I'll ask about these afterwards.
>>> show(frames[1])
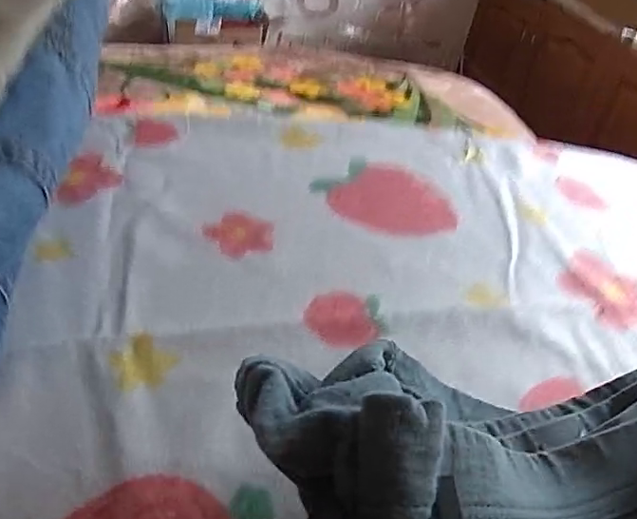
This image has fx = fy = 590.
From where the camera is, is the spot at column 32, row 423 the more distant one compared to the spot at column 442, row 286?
No.
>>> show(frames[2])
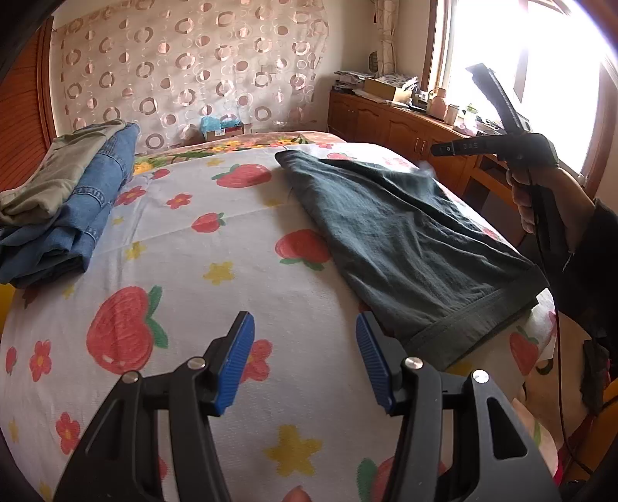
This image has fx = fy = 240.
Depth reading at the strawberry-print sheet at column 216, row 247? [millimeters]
About 204 mm.
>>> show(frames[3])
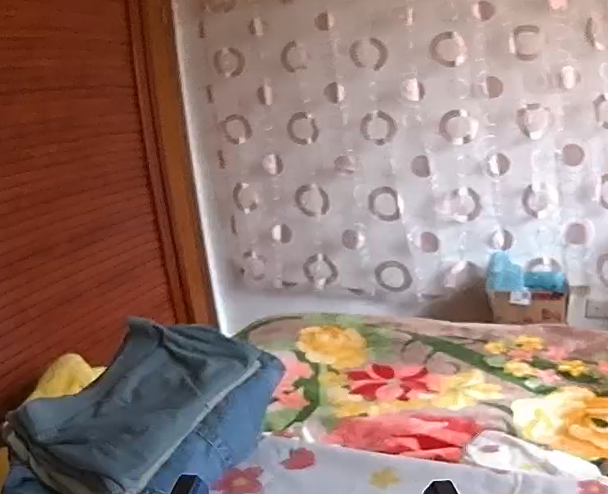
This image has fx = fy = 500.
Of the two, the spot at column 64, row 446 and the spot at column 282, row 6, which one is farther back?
The spot at column 282, row 6.
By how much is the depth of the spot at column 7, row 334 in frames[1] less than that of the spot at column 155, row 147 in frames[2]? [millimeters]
1313 mm.
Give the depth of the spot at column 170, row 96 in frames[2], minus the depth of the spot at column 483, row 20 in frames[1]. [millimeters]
-794 mm.
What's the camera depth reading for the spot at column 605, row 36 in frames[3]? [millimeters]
About 1591 mm.
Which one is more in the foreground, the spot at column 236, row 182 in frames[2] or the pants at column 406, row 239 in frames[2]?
The pants at column 406, row 239 in frames[2].
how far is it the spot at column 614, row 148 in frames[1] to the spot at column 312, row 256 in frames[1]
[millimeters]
About 1586 mm.
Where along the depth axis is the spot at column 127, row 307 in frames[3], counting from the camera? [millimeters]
About 1227 mm.
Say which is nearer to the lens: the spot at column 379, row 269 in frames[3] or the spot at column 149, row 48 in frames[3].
The spot at column 149, row 48 in frames[3].
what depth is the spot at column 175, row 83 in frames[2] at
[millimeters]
About 1243 mm.
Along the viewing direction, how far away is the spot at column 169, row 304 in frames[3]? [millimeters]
About 1394 mm.
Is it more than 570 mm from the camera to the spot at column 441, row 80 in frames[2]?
Yes.
